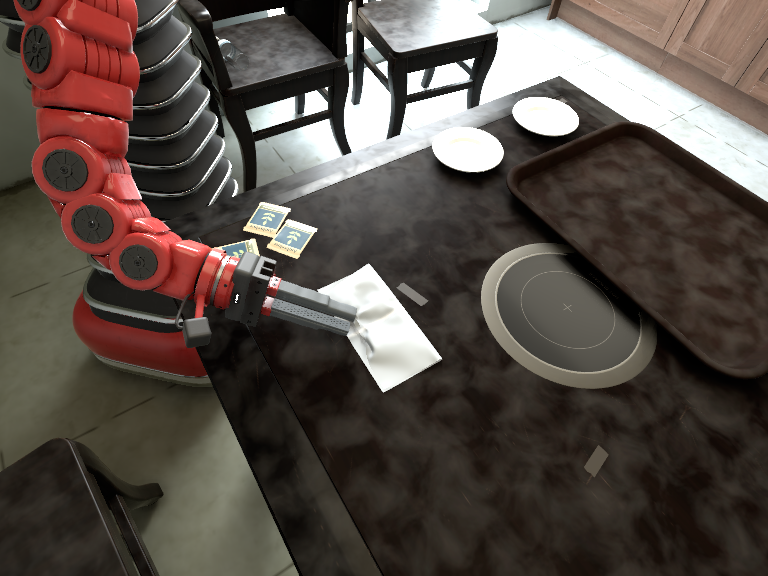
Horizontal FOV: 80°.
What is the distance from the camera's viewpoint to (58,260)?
5.279 ft

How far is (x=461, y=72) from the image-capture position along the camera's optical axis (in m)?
2.445

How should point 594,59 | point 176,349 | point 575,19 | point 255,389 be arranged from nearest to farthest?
1. point 255,389
2. point 176,349
3. point 594,59
4. point 575,19

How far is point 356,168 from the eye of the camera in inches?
31.36

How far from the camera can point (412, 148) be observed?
0.835m

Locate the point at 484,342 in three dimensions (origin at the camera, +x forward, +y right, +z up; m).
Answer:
(0.600, 0.132, -0.072)

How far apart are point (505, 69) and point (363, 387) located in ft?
7.950

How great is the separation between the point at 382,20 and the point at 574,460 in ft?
5.833

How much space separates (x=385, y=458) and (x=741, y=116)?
8.773 ft

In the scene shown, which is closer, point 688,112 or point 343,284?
point 343,284

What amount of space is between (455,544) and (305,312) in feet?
0.996

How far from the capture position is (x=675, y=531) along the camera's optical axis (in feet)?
1.559

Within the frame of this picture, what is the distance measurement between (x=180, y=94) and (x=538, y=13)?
9.069 ft

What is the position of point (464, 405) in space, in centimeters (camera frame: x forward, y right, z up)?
(54.8, 9.7, -14.1)

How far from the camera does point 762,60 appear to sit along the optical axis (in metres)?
2.028

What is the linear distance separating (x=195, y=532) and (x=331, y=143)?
5.159 ft

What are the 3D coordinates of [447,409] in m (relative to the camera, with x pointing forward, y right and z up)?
(0.545, 0.076, -0.145)

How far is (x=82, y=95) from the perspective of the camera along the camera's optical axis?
45.2 cm

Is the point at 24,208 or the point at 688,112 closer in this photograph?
the point at 24,208

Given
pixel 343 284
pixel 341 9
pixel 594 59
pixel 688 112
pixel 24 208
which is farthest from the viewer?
pixel 594 59

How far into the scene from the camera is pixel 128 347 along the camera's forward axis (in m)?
1.205

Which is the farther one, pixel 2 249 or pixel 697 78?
pixel 697 78

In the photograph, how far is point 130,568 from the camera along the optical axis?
2.463 ft
